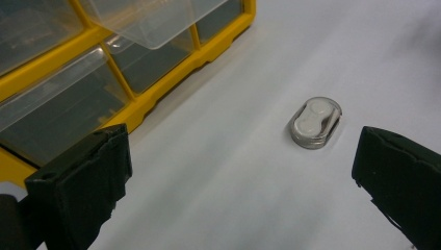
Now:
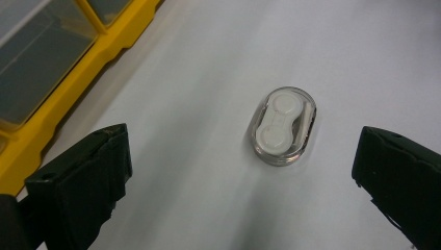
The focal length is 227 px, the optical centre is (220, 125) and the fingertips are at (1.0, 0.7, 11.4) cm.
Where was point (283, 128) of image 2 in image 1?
[315, 122]
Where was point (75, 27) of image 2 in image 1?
[181, 44]
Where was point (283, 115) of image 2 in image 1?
[316, 114]
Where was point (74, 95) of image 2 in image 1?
[171, 84]
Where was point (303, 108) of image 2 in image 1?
[332, 112]
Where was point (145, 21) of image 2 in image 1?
[224, 47]
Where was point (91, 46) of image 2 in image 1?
[188, 56]
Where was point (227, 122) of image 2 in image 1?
[274, 116]
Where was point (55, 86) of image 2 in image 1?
[163, 75]
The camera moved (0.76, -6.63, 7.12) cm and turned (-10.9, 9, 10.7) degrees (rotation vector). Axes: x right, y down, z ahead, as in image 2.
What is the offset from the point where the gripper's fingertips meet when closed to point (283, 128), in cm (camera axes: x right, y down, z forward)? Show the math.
Match in image 1: (315, 122)
Lens distortion: small
Without the rotation = (315, 122) rotated by (10.9, -9, -10.7) degrees = (271, 65)
Disparity in y = 65 − 128 = -63 px
Pixels from centre = 65 − 125 = -60 px
Depth = (focal length × move down − pixels from centre × move ahead) ÷ disparity = (227 × (-6.63) − (-60) × 7.12) ÷ (-63) = (-1505.01 − (-427.2)) ÷ (-63) = -1077.81 ÷ (-63) = 17.1 cm
Right of the camera = (x − centre x) × depth ÷ focal length = (283 − 220) × 17.1 ÷ 227 = 4.7 cm
Down from the camera = (y − centre y) × depth ÷ focal length = (128 − 125) × 17.1 ÷ 227 = 0.2 cm
From the fingertips = (right, down, depth) − fingertips = (4.7, 0.2, 17.1) − (1.0, 0.7, 11.4) = (3.7, -0.5, 5.7) cm
Would the fingertips close on that exact spot? no
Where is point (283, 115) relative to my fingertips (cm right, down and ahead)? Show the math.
Match in image 1: (316, 114)
Lens distortion: small
Without the rotation = (316, 114) rotated by (10.9, -9, -10.7) degrees = (271, 57)
Disparity in y = 57 − 115 = -58 px
Pixels from centre = 57 − 125 = -68 px
Depth = (focal length × move down − pixels from centre × move ahead) ÷ disparity = (227 × (-6.63) − (-68) × 7.12) ÷ (-58) = (-1505.01 − (-484.16)) ÷ (-58) = -1020.85 ÷ (-58) = 17.6 cm
Right of the camera = (x − centre x) × depth ÷ focal length = (283 − 220) × 17.6 ÷ 227 = 4.9 cm
Down from the camera = (y − centre y) × depth ÷ focal length = (115 − 125) × 17.6 ÷ 227 = -0.8 cm
From the fingertips = (right, down, depth) − fingertips = (4.9, -0.8, 17.6) − (1.0, 0.7, 11.4) = (3.9, -1.5, 6.2) cm
Would the fingertips close on that exact spot? no
